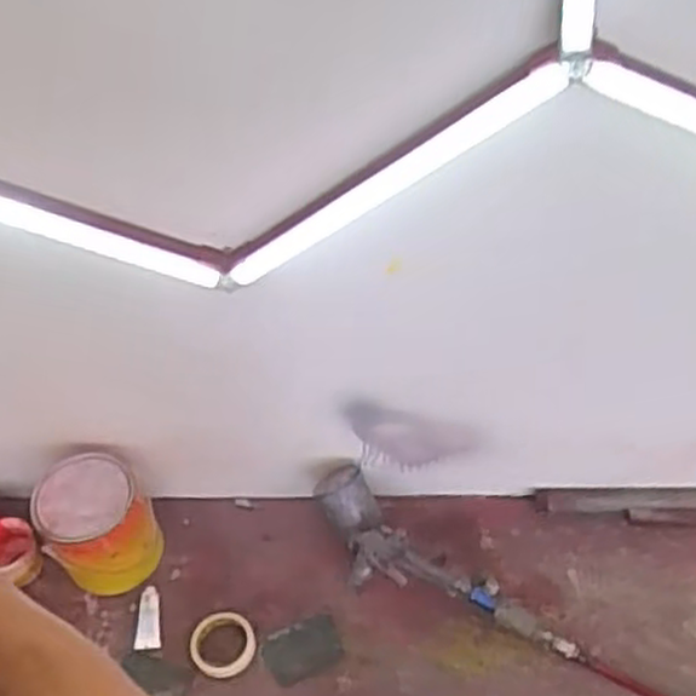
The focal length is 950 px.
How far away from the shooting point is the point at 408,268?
1120 mm

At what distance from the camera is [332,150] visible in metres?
1.08

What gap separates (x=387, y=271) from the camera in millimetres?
1124

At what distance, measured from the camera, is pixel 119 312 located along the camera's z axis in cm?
122.6

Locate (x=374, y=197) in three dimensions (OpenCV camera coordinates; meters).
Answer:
(0.028, -0.161, 1.035)

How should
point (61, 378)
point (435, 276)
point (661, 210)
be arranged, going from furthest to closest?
point (61, 378)
point (435, 276)
point (661, 210)

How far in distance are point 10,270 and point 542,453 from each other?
791 millimetres

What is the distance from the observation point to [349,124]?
1.03m

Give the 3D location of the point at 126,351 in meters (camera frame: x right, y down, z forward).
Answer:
(-0.304, 0.005, 1.298)

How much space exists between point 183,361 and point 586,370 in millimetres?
540

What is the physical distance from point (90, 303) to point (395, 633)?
65.6 centimetres

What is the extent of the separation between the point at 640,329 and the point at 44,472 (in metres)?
0.95

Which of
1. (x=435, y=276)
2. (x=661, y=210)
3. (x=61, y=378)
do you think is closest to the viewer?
(x=661, y=210)

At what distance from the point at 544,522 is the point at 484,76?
78.0 centimetres

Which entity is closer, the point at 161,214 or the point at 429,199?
the point at 429,199

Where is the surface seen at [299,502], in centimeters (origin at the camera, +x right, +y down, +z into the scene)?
(-8.0, 25.4, 154.7)

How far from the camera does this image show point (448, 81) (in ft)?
3.05

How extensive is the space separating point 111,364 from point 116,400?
85 millimetres

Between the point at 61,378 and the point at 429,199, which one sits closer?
the point at 429,199

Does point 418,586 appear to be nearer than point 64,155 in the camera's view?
No

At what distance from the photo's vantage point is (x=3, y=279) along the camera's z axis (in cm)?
120.0

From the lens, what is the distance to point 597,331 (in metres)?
1.20

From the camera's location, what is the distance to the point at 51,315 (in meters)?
1.25
